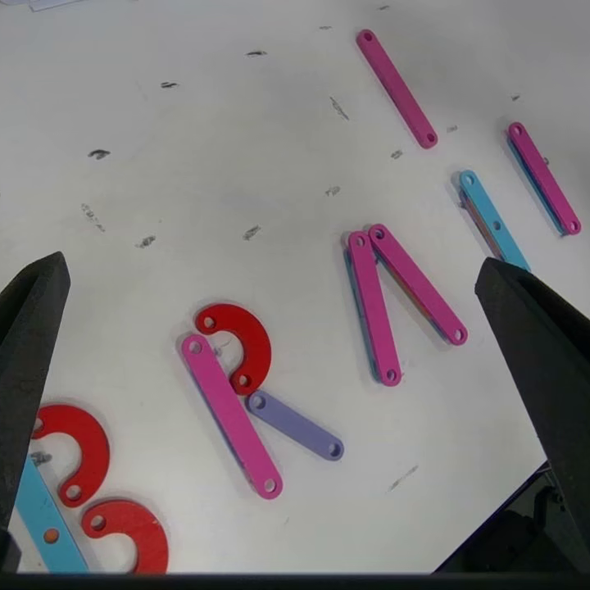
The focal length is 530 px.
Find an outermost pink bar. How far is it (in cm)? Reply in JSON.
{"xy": [543, 179], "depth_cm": 53.5}
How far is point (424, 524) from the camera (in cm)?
42.5
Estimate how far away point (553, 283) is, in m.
0.525
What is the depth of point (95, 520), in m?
0.344
